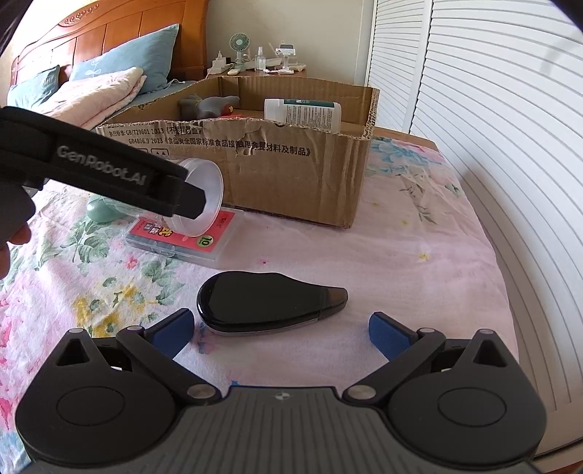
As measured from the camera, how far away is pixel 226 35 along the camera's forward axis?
108.4 cm

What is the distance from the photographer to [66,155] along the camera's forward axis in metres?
0.06

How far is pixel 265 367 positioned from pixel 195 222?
0.10 metres

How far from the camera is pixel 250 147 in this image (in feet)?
0.59

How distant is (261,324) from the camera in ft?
0.44

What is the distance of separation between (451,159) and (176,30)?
51.28 inches

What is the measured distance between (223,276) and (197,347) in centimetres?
4.2

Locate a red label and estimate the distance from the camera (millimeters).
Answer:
[182,241], 185 millimeters

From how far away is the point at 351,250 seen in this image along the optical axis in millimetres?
193

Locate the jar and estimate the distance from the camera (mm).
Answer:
[213,190], 180 mm

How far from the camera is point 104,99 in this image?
0.72m

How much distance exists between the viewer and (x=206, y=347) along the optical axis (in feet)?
0.45

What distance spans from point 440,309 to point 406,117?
715 millimetres

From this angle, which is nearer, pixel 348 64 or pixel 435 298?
pixel 435 298

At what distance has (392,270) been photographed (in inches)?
7.09

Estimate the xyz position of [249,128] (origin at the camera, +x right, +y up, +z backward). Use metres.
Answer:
(-0.022, 0.081, -0.168)

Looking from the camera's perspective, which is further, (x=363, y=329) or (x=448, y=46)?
(x=448, y=46)

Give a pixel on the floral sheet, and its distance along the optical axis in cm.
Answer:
(401, 255), 18.9 cm

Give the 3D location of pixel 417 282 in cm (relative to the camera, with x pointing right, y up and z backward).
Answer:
(9.3, -2.3, -17.2)

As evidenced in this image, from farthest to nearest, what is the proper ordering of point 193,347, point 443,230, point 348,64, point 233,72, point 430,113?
point 348,64 > point 233,72 > point 430,113 > point 443,230 > point 193,347
